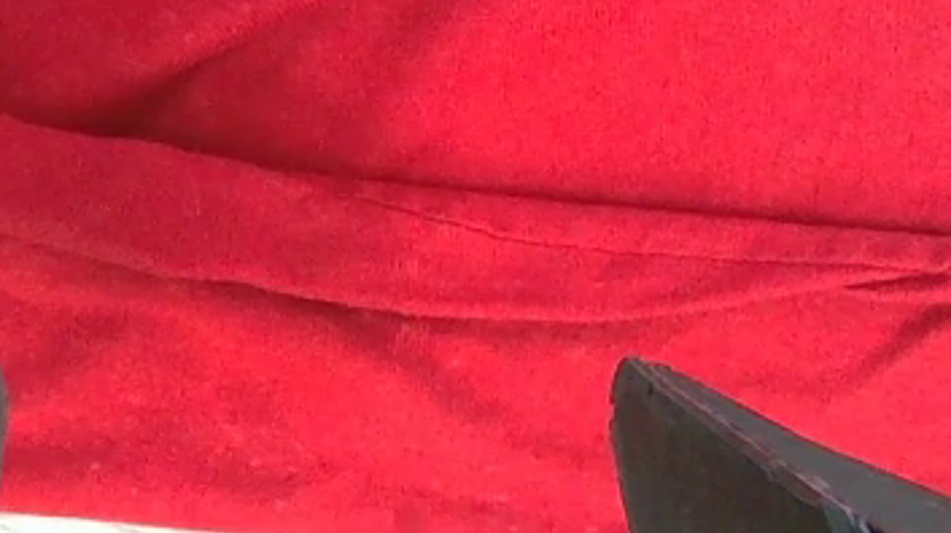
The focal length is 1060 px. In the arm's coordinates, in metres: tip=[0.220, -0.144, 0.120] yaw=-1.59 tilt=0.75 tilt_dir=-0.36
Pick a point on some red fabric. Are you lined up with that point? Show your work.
Red fabric: pixel (311, 36)
Going straight down, the gripper lands at: (194, 286)
Offset right in the image ≈ 0.033 m
Offset up in the image ≈ 0.053 m
Image right, in the arm's axes = (cos(yaw), sin(yaw)) = (cos(-1.59), sin(-1.59)) = (-0.019, -1.000)
Image up, in the arm's axes = (-sin(yaw), cos(yaw)) = (1.000, -0.019)
Move = offset right × image right + offset up × image up = 0.033 × (-0.019, -1.000) + 0.053 × (1.000, -0.019) = (0.052, -0.034) m
New position = tip + move = (0.220, -0.144) + (0.052, -0.034) = (0.272, -0.178) m
Length of the move = √(0.052² + (-0.034)²) = 0.062 m
Lined up (within 0.02 m)? 0.062 ≥ 0.02, so no
